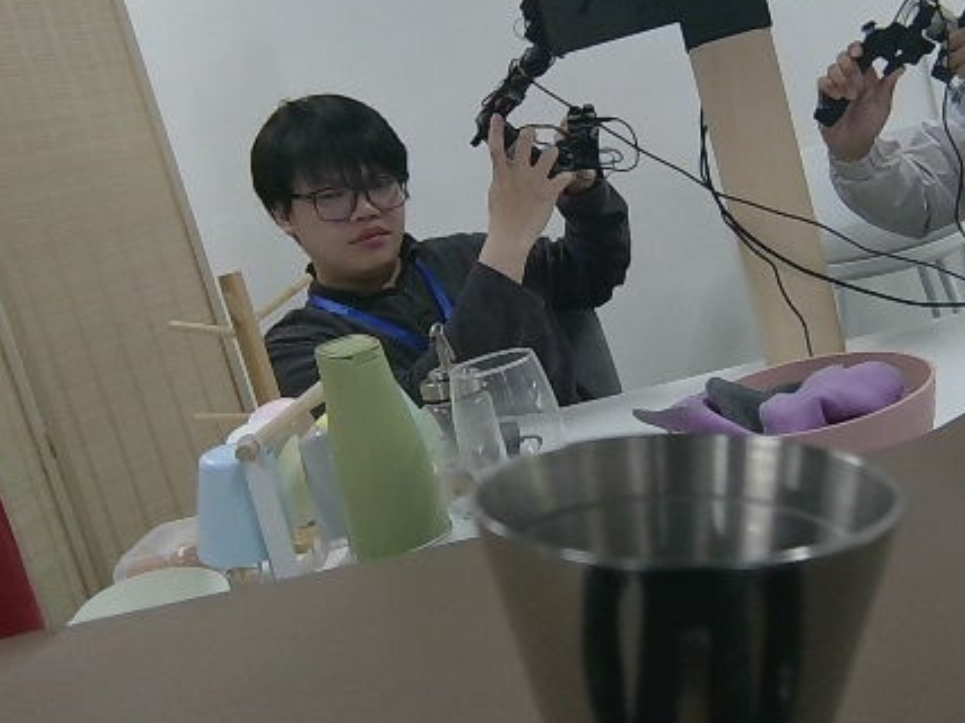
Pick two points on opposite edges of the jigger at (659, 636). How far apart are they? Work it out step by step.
Physical size ~ 4.6 cm
Opposite edges: (514, 636), (862, 636)
Apparent size = 862 - 514 = 348 px
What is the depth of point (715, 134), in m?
1.204
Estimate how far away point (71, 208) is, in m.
1.914
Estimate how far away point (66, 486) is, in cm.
186.4
